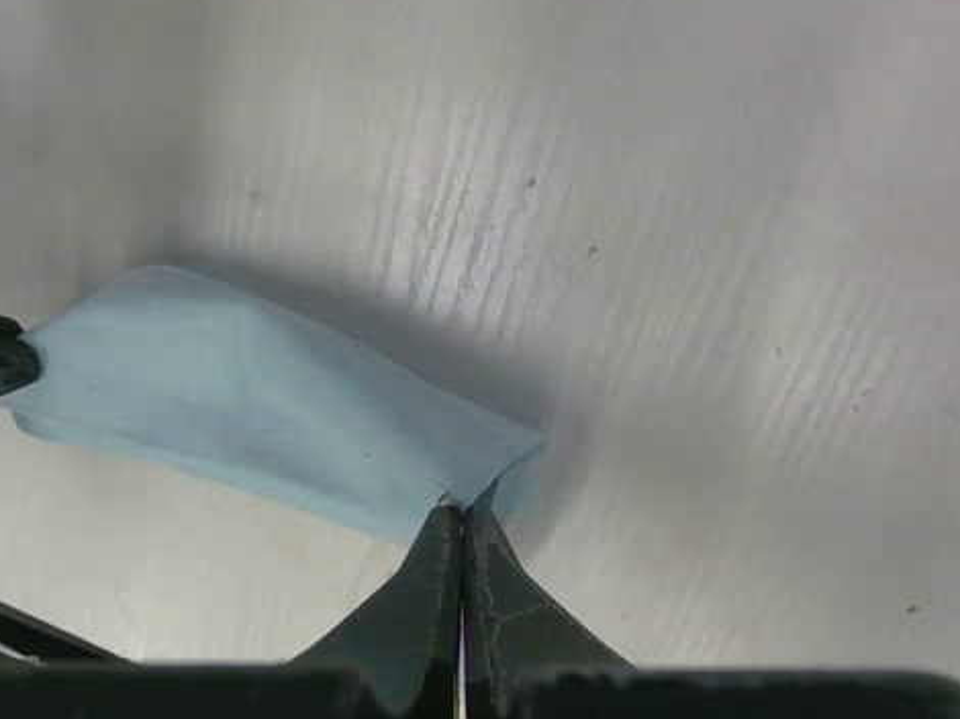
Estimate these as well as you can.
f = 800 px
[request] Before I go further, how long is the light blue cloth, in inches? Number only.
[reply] 4.6
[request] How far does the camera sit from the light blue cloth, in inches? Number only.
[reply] 7.3
